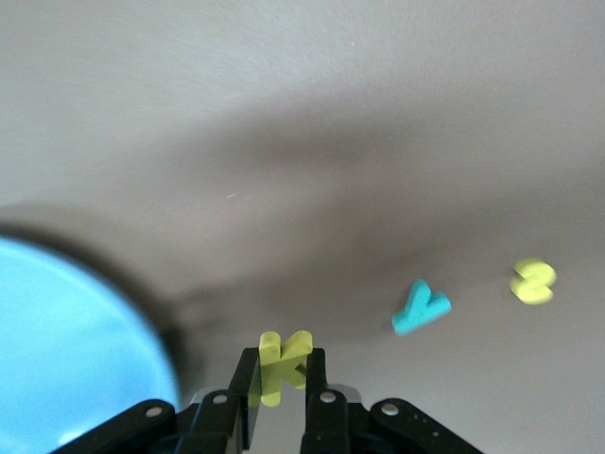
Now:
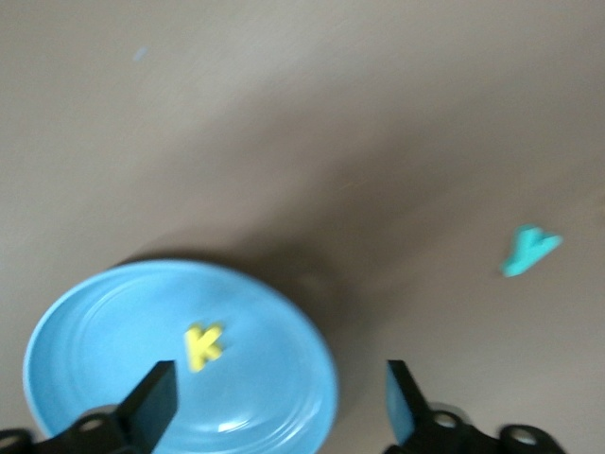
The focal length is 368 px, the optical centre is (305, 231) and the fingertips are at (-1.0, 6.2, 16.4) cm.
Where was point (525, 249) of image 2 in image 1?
[417, 306]
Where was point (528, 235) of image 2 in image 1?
[424, 293]
